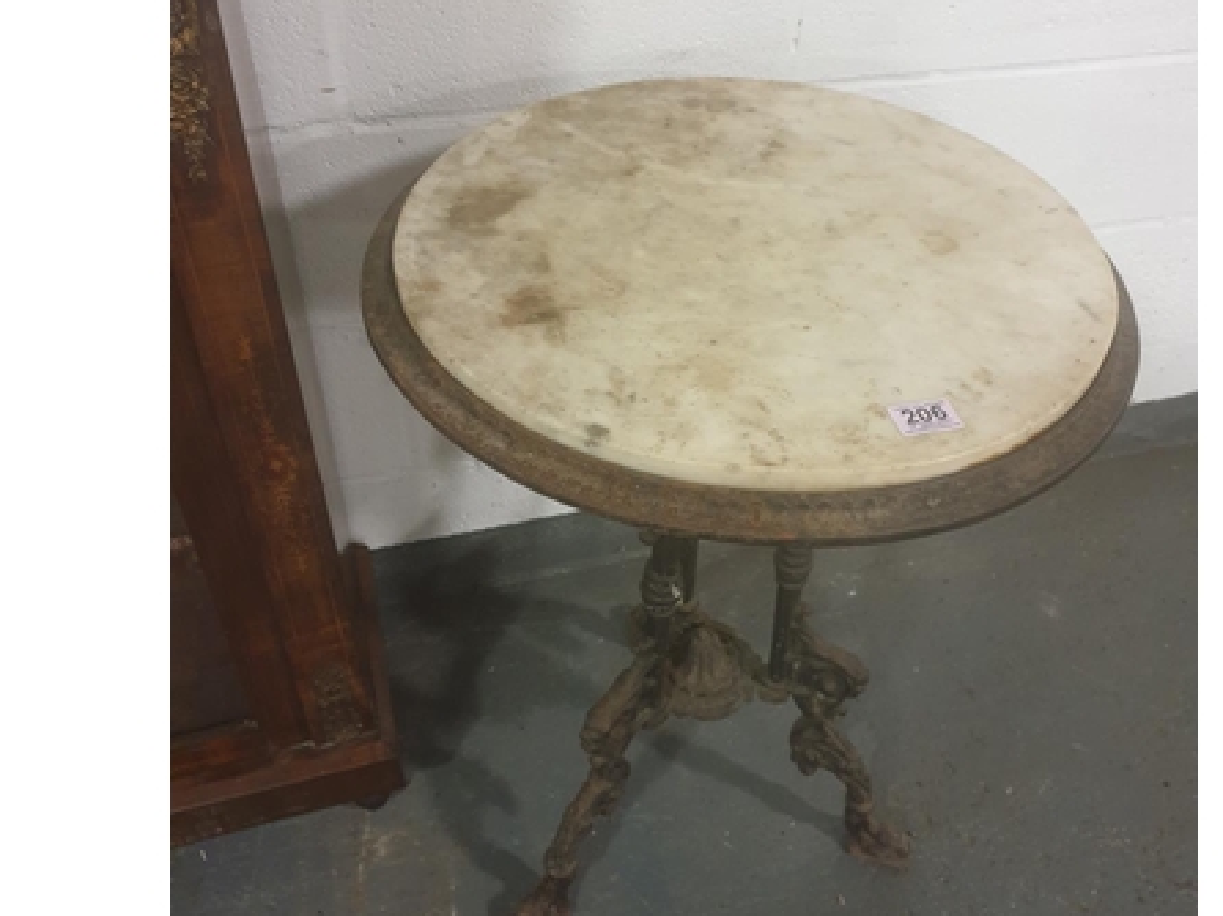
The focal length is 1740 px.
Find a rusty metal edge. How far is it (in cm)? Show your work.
Location: (736, 503)
Edges: (390, 377), (1065, 475)
Apparent span = √((1065 - 390)² + (475 - 377)²) = 682 px
Real span ≈ 47.1 cm
Distance from the camera = focal length · real span / apparent span = 1740 · 47.1 / 682 = 120.2 cm
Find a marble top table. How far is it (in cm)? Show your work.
Location: (749, 352)
Edges: (371, 311), (1128, 393)
Apparent span = √((1128 - 371)² + (393 - 311)²) = 761 px
Real span ≈ 56.7 cm
Distance from the camera = focal length · real span / apparent span = 1740 · 56.7 / 761 = 129.6 cm
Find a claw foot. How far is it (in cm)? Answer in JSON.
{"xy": [536, 914], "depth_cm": 164.4}
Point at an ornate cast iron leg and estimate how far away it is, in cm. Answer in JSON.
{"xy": [604, 747], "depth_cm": 157.3}
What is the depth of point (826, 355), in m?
1.262
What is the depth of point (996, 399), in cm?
124.1
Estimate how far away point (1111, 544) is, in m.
2.146
